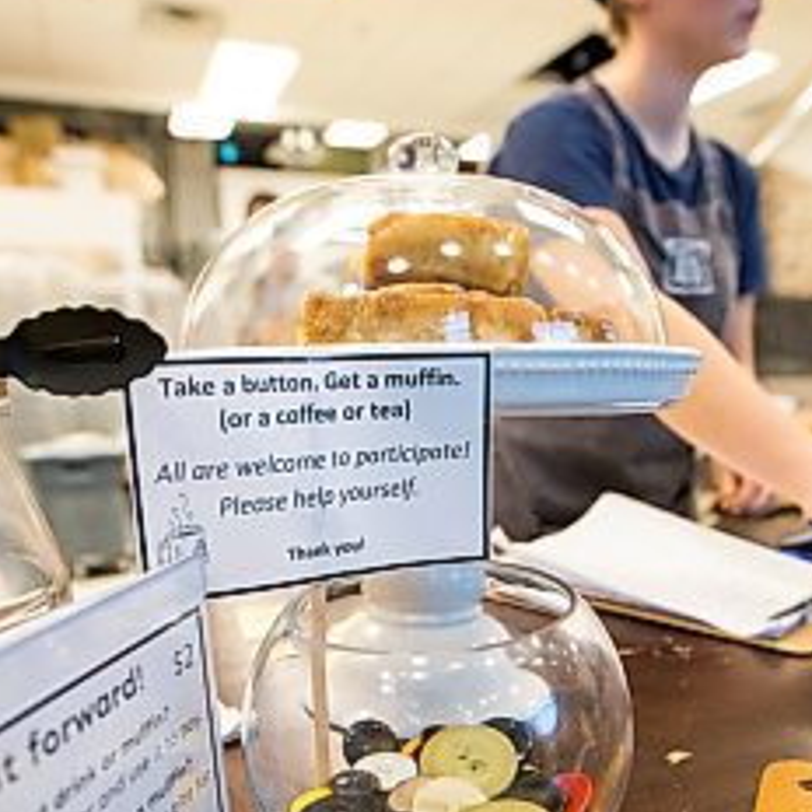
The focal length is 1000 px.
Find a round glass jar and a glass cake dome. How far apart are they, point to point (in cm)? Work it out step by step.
Round glass jar: pixel (439, 740), depth ≈ 36.5 cm
Glass cake dome: pixel (446, 285), depth ≈ 41.1 cm
Gap in the image plane ≈ 17.7 cm
Depth gap = 41.1 - 36.5 = 4.6 cm
Straight-line distance = sqrt(gap in the image plane^2 + depth gap^2) = sqrt(17.7^2 + 4.6^2) = 18.3 cm
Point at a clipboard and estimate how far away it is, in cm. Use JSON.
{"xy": [698, 579], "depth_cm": 72.7}
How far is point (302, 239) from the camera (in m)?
0.475
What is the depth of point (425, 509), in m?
0.377
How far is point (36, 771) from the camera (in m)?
0.273
